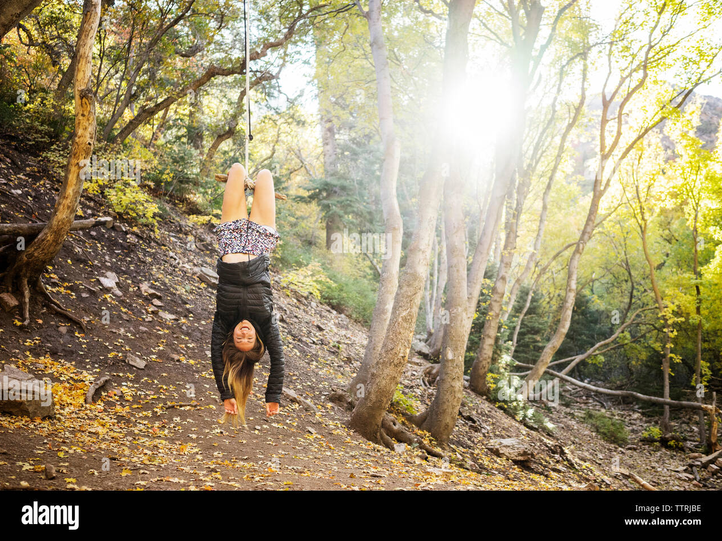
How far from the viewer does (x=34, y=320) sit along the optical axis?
19.2ft

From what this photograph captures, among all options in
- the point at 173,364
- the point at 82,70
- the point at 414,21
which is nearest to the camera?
the point at 82,70

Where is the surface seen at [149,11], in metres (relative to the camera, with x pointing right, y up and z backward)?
(-4.63, 5.67, -10.44)

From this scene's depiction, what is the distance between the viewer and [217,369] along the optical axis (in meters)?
3.78

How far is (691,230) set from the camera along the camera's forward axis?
55.2 feet

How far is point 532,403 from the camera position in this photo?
46.7 ft

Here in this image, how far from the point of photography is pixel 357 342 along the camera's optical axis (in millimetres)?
13094

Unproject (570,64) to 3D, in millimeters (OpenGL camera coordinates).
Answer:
(6382, 6288, -14560)

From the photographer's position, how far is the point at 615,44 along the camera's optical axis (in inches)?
509

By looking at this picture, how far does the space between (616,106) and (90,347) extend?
4914 cm

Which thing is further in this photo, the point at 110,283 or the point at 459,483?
the point at 110,283

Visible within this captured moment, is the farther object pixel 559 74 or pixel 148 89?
pixel 559 74

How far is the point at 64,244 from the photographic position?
758 centimetres

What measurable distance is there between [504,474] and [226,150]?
12.4 metres

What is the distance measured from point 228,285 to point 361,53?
1107cm

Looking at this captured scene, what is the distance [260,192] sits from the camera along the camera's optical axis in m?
3.89

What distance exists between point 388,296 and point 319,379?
222 centimetres

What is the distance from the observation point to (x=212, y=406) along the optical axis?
20.0 feet

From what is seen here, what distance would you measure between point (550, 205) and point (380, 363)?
20.6 metres

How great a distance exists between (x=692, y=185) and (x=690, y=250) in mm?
3756

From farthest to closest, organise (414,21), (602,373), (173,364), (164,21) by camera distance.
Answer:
1. (602,373)
2. (414,21)
3. (164,21)
4. (173,364)

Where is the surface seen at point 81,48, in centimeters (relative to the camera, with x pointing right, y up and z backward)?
(-311, 247, -531)

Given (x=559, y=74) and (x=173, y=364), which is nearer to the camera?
(x=173, y=364)
